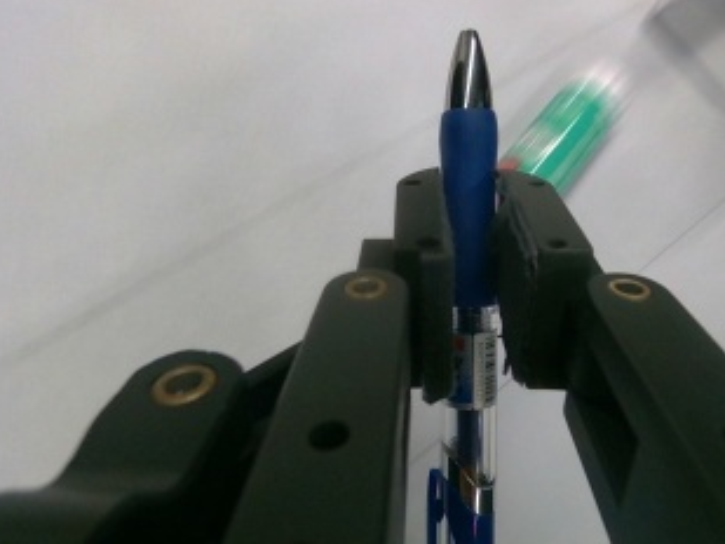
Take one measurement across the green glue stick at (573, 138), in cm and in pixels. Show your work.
Actual size ≈ 2.2 cm
Edge pixels: (543, 112), (591, 153)
Size in pixels = √((591 − 543)² + (153 − 112)²) = 63 px
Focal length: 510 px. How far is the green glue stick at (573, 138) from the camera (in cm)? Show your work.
Distance = focal length × actual size ÷ size in pixels = 510 × 2.2 ÷ 63 = 17.8 cm
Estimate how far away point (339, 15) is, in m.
0.203
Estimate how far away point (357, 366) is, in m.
0.063
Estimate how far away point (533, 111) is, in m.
0.205
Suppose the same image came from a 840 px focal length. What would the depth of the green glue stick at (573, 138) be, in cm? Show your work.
Distance = focal length × actual size ÷ size in pixels = 840 × 2.2 ÷ 63 = 29.3 cm
